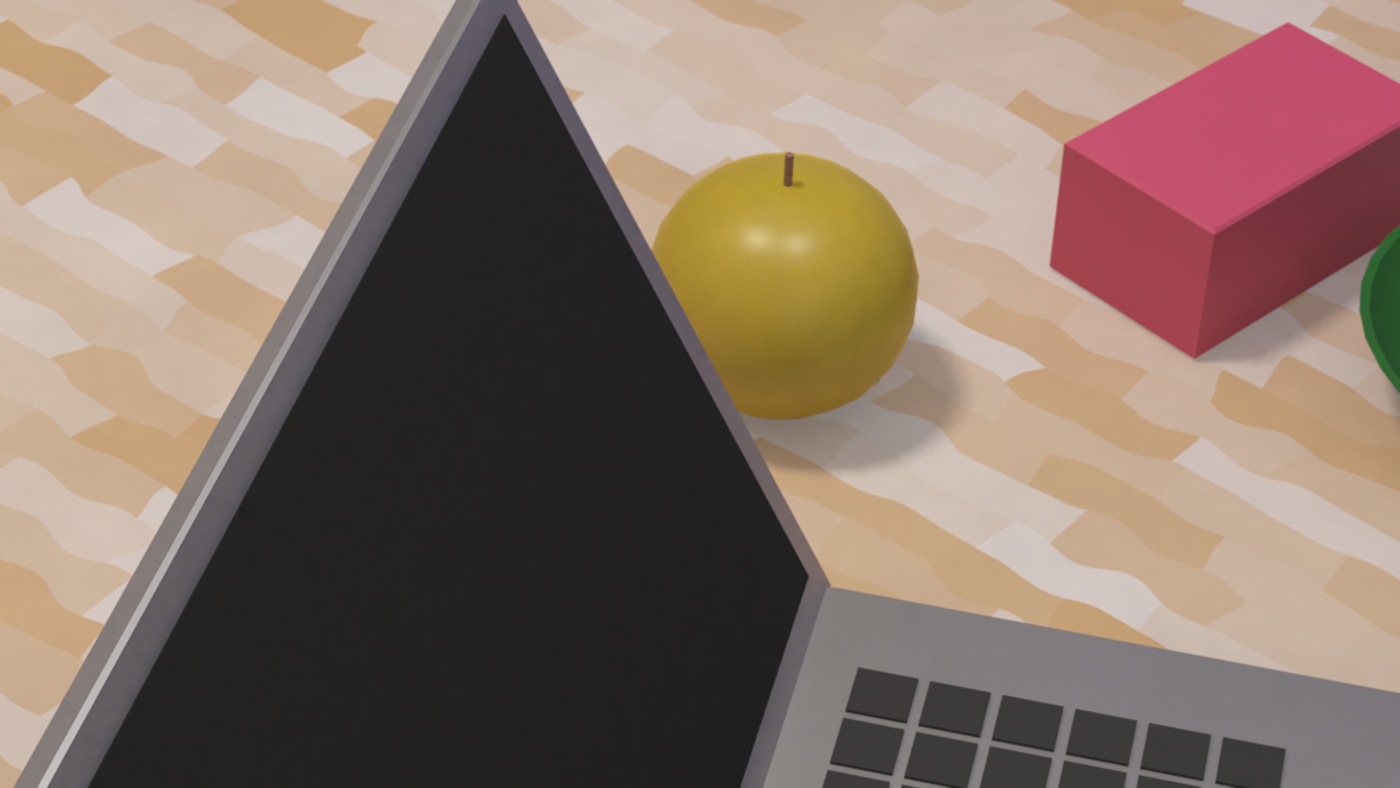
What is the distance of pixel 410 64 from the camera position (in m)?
1.08

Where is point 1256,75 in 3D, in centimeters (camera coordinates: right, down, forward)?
(17.1, -9.8, 100.5)

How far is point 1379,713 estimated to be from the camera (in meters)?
0.84

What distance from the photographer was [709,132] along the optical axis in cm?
105.7

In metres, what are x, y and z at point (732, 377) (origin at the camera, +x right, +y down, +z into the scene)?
(0.009, -0.005, 0.913)

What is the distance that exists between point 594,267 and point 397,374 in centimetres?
10.2

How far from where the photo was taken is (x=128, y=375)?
37.57 inches

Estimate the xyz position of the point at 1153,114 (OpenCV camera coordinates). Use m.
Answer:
(0.137, -0.084, 0.987)

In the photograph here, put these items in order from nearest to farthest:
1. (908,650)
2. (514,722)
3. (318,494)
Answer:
(318,494)
(514,722)
(908,650)

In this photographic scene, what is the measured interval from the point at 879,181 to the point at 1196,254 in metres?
0.13

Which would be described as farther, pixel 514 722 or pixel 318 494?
pixel 514 722

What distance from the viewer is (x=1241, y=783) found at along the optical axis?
2.699 ft

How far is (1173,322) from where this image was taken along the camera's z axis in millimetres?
972

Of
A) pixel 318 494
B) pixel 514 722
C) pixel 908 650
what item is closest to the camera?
pixel 318 494

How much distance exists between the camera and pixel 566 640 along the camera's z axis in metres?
0.74

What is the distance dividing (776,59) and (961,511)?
22.9 cm

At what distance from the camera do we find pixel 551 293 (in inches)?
30.31

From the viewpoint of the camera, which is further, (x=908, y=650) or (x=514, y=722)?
(x=908, y=650)

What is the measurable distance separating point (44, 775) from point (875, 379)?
39.6cm

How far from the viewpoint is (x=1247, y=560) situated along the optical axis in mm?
906

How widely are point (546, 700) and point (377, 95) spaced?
382mm

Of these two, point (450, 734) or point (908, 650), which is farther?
point (908, 650)

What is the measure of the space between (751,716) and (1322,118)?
0.29 meters
